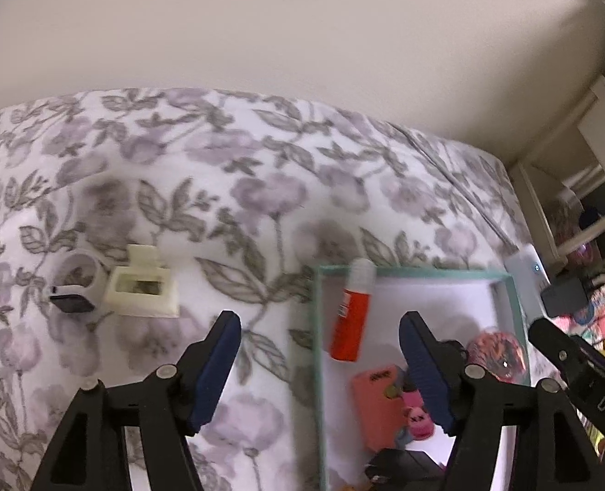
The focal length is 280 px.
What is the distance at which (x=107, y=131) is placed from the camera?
0.798 feet

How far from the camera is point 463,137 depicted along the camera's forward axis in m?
0.392

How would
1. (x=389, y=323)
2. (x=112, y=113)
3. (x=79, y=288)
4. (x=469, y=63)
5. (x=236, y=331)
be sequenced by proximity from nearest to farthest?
1. (x=236, y=331)
2. (x=79, y=288)
3. (x=389, y=323)
4. (x=112, y=113)
5. (x=469, y=63)

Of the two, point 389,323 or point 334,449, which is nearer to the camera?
point 334,449

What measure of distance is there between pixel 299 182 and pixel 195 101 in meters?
0.166

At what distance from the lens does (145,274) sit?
0.607 feet

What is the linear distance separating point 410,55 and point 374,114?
0.334ft

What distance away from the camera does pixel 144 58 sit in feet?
0.845

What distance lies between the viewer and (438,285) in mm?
250

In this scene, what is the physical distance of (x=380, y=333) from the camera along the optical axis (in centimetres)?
21.8

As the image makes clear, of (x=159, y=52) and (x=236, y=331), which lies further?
(x=159, y=52)

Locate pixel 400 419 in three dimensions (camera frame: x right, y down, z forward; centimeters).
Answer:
(7.0, 12.9, 17.0)

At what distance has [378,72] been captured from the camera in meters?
0.304

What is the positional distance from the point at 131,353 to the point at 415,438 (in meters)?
0.212

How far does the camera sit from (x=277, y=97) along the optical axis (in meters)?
0.318

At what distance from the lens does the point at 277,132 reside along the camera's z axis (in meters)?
0.290

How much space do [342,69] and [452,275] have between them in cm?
27.3

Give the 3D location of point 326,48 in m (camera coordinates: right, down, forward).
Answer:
(0.026, -0.235, 0.276)

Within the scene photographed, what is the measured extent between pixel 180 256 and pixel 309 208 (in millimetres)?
122

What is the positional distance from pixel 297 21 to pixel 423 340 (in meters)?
0.330

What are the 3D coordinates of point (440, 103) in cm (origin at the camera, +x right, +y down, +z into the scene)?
(19.9, -20.9, 33.9)

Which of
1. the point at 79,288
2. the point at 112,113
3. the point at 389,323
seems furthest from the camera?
the point at 112,113
